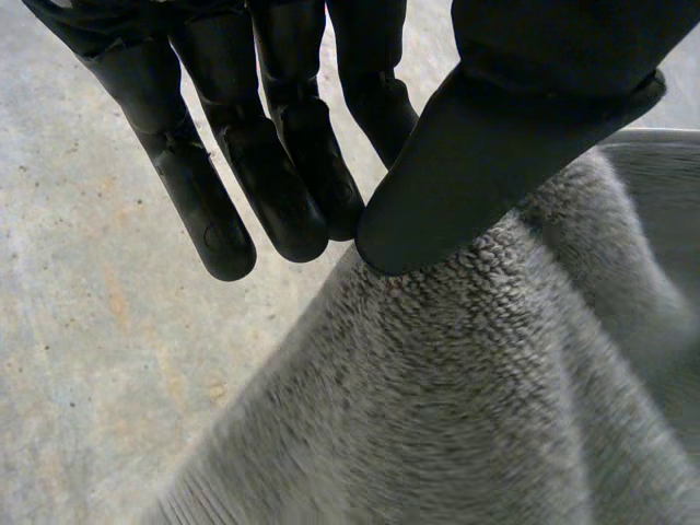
Kindly provide the distance between the spot at pixel [163, 339] and the spot at pixel [85, 289]. (Unit: millimetres)
142
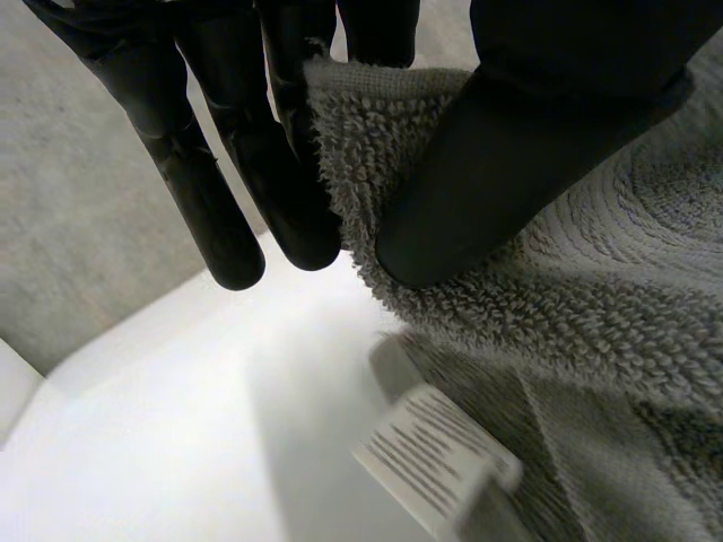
Kindly provide the distance between the spot at pixel [419, 40] and the spot at pixel [172, 227]. (Unit: millimetres)
379
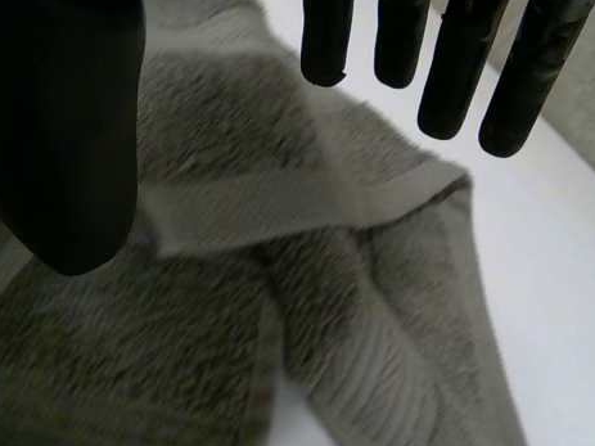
Kindly provide the distance between the spot at pixel [463, 314] and the spot at pixel [405, 144]. (Unit: millimetres)
94
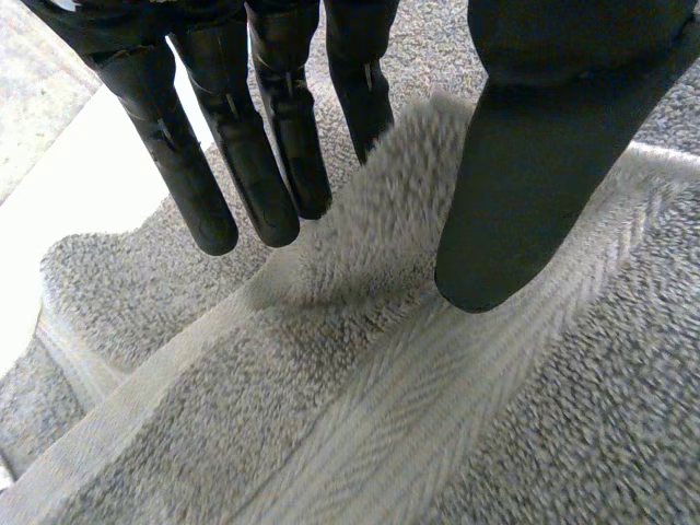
Kindly provide the distance between the spot at pixel [15, 187] and the spot at pixel [73, 119]. (Unit: millimetres)
100
